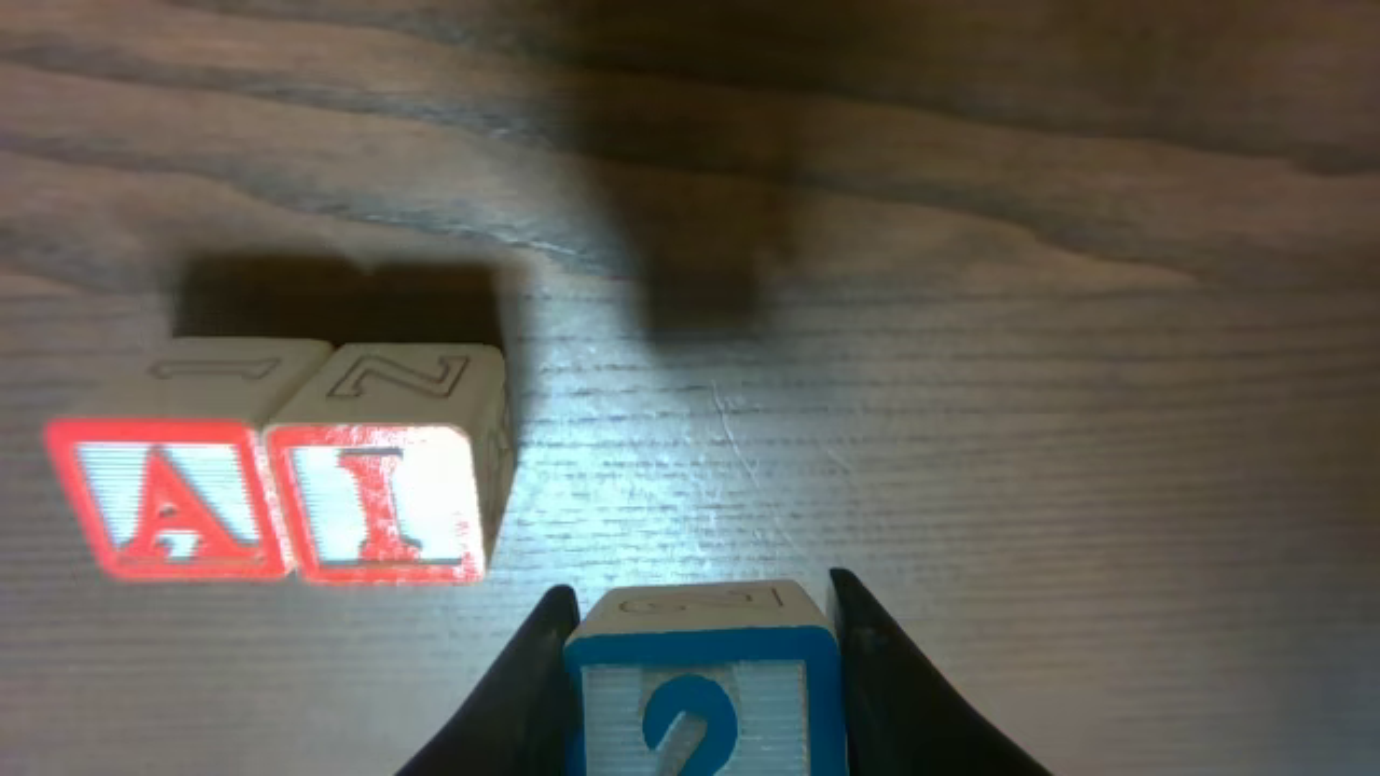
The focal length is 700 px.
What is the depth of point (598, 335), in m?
0.128
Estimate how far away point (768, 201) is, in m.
0.119
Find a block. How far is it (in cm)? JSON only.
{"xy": [160, 464], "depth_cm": 10.2}
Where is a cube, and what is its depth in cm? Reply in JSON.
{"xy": [391, 449], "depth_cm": 10.2}
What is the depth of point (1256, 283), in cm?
13.0
